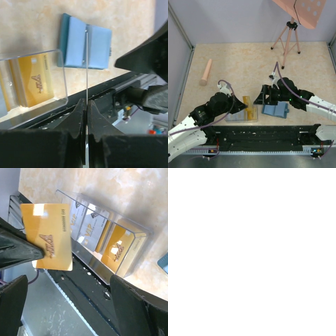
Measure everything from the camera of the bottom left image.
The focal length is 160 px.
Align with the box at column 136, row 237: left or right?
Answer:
Right.
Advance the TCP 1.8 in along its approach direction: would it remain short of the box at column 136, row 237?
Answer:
yes
